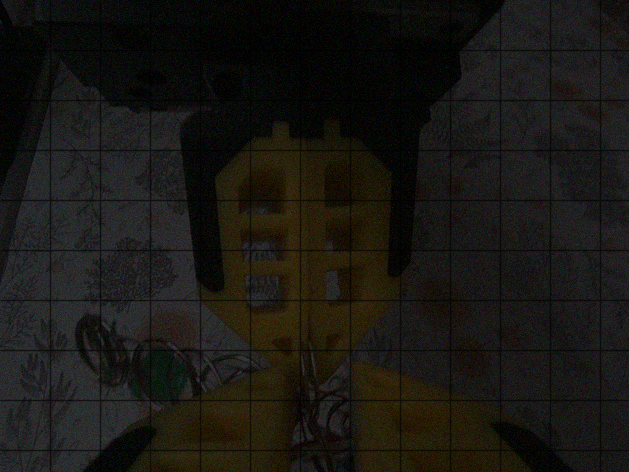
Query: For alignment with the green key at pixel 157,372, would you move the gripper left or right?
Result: That's left.
